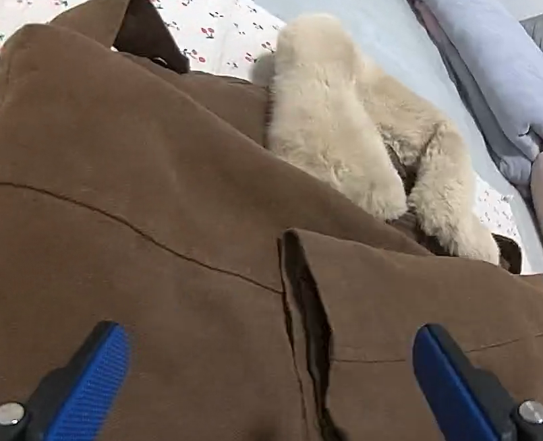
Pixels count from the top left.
Do you think the spot at pixel <339, 39> or the spot at pixel <521, 46> is closer to the camera?
the spot at pixel <339, 39>
What's the range from the camera to the spot at pixel <421, 189>?
32.0 centimeters
Roughly how far is the spot at pixel <339, 39> from the spot at pixel <66, 121> in the actual scene?
22.4 centimeters
